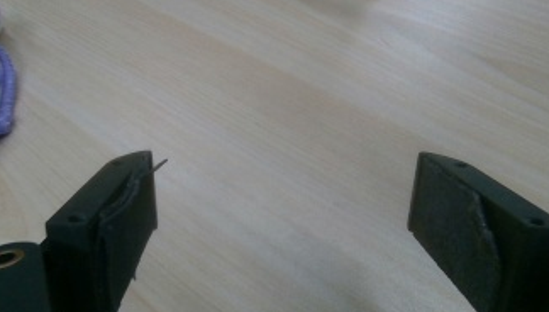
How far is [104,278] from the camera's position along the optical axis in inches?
2.58

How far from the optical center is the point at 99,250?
64 mm

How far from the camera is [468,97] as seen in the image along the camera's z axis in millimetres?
175

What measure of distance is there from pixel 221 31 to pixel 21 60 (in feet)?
0.35

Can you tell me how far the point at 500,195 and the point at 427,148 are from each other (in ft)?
0.28

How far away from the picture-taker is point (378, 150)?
0.16m

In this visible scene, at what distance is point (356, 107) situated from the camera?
171 millimetres

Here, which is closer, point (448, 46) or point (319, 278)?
point (319, 278)

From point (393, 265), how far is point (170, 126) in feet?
0.35

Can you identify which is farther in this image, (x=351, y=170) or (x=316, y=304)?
(x=351, y=170)

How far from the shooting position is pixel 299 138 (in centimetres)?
16.3

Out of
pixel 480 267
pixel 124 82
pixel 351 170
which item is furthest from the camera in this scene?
pixel 124 82

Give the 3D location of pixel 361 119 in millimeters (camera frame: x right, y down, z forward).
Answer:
(39, -16, 168)

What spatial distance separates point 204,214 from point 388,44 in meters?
0.13

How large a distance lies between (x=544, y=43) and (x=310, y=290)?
0.570 feet

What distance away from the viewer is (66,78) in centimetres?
17.7

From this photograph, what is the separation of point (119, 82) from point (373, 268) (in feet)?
0.47

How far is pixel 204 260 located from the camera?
0.442 feet

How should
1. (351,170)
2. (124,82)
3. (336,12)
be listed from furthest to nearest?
(336,12) > (124,82) > (351,170)

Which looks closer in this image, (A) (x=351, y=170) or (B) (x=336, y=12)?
(A) (x=351, y=170)

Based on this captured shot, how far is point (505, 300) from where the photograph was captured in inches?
2.84

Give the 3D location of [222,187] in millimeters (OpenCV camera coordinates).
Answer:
(-21, 13, 150)

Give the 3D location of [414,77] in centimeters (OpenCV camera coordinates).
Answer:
(6.7, -3.8, 18.1)
